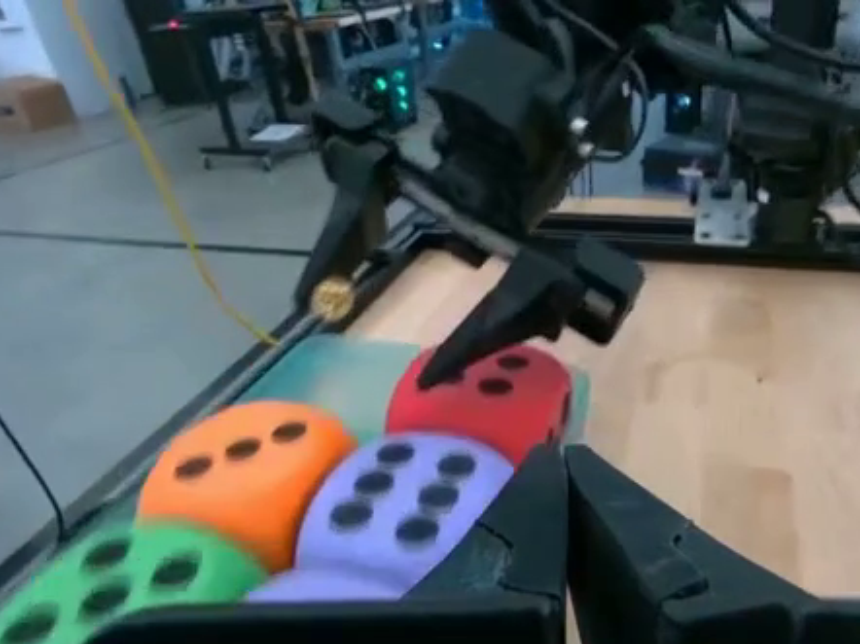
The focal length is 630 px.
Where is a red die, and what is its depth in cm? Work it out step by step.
Position in the image: (483, 395)
Opposite edges: (404, 375), (566, 417)
Apparent span = sqrt((566 - 404)**2 + (417 - 375)**2) = 167 px
Physical span ~ 8.3 cm
Depth = focal length * physical span / apparent span = 630 * 8.3 / 167 = 31.3 cm
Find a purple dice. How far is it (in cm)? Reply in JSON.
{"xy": [392, 495], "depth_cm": 25.3}
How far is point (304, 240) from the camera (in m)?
2.927
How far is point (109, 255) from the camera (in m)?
2.954
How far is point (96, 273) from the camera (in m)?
2.786
